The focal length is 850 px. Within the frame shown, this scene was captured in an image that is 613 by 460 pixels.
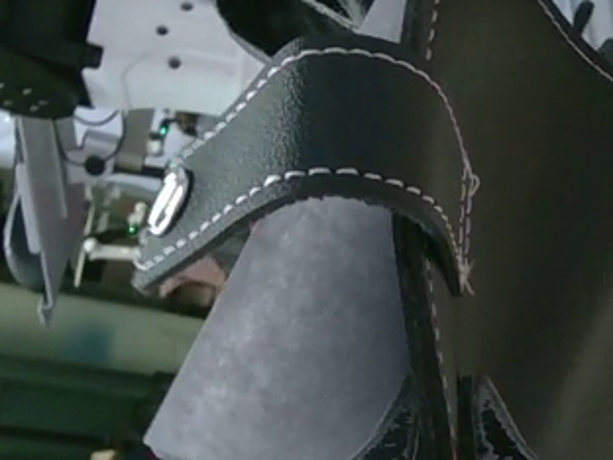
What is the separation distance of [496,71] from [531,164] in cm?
1.8

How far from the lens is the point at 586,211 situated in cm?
15.5

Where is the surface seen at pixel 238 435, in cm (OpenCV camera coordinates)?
(-1.0, 3.2, 13.7)

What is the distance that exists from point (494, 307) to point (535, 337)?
0.013m

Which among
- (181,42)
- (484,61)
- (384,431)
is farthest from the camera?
(181,42)

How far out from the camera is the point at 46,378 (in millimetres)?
5846

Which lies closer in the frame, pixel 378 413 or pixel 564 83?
pixel 378 413

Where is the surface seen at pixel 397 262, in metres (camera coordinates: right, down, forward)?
(0.012, 0.004, 0.113)

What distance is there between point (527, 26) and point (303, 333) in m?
0.065

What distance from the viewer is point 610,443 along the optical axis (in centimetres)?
16.3

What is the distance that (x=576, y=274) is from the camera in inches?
6.07

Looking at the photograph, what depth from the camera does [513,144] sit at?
144 mm

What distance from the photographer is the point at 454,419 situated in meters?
0.120

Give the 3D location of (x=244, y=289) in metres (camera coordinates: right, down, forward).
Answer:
(-0.009, 0.009, 0.137)

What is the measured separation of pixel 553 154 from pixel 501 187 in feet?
0.049

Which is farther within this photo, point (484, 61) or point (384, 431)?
point (484, 61)

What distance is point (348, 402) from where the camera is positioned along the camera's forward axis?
129mm

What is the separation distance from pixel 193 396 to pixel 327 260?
0.103ft

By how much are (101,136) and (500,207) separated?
901 mm

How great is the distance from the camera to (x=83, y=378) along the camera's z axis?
5.874 m

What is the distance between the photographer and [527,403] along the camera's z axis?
0.146 m

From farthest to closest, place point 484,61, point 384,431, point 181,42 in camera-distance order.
point 181,42, point 484,61, point 384,431

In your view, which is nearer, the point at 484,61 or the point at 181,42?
the point at 484,61
